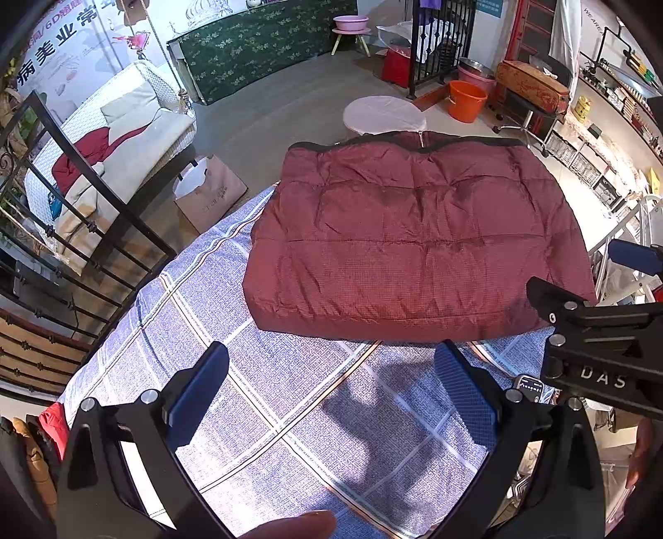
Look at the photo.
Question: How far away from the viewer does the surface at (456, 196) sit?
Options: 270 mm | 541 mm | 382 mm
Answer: 270 mm

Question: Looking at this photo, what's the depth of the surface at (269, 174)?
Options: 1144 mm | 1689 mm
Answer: 1144 mm

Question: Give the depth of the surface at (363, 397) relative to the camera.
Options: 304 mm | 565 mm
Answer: 304 mm

